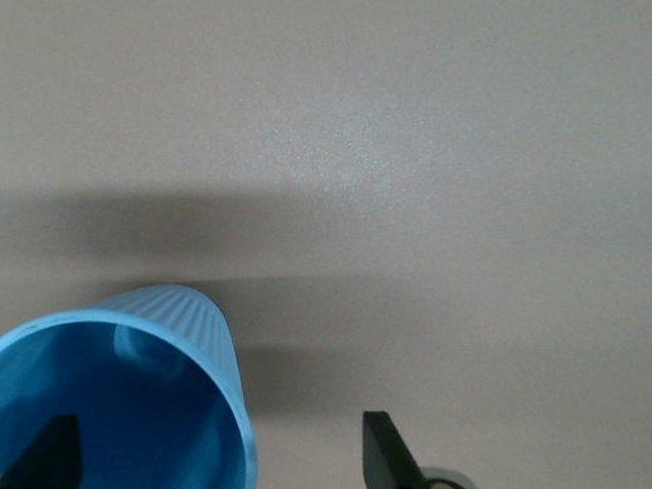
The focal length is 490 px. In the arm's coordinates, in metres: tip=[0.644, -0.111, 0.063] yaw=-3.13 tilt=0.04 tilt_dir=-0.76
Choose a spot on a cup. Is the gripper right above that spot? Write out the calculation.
Cup: at (141, 362)
Going straight down, the gripper lands at: (233, 357)
Offset right in the picture ~ -0.042 m
Offset up in the picture ~ -0.001 m
Picture right, in the arm's axes = (cos(yaw), sin(yaw)) = (cos(-3.13), sin(-3.13)) = (-1.000, -0.012)
Picture up, in the arm's axes = (-sin(yaw), cos(yaw)) = (0.012, -1.000)
Move = offset right * picture right + offset up * picture up = -0.042 * (-1.000, -0.012) + (-0.001) * (0.012, -1.000) = (0.042, 0.002) m
Goal = tip + move = (0.644, -0.111) + (0.042, 0.002) = (0.686, -0.109) m
Distance to move = sqrt(0.042**2 + 0.002**2) = 0.042 m
Lined up (within 0.02 m)? 0.042 >= 0.02, so no
